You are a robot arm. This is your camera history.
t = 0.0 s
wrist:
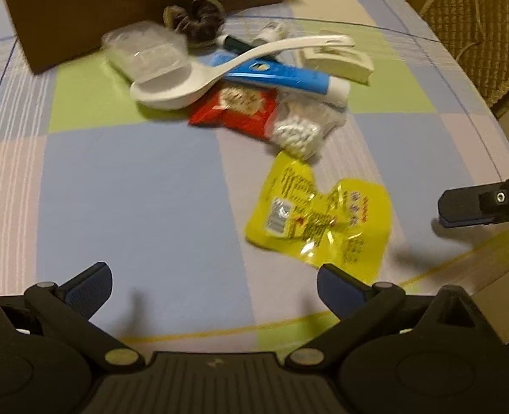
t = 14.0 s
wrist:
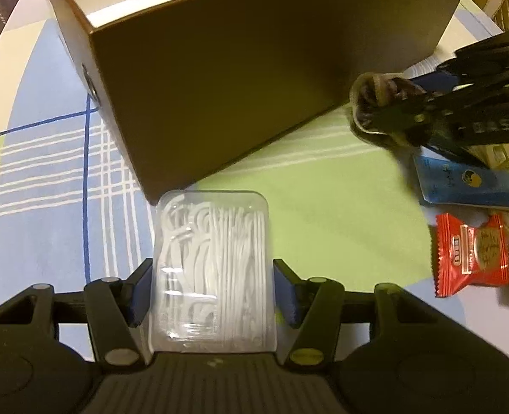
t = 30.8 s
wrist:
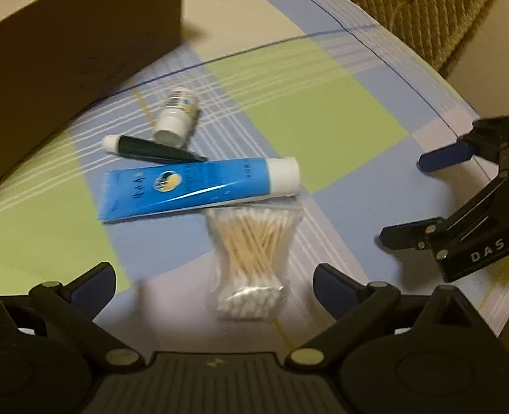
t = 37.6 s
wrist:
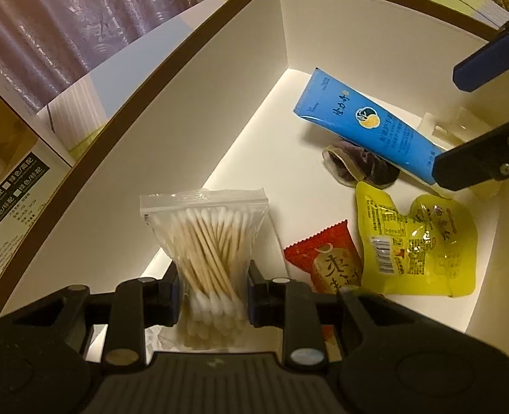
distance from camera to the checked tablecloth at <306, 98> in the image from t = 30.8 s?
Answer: 28.6 cm
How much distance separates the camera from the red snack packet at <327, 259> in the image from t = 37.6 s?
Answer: 19.5 cm
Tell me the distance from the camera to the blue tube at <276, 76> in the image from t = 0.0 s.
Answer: 27.3 cm
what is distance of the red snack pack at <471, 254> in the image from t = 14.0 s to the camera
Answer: 15.9 cm
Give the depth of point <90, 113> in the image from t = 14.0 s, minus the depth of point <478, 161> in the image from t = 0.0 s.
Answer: -12.5 cm
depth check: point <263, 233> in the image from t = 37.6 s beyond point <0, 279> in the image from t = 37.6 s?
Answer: yes
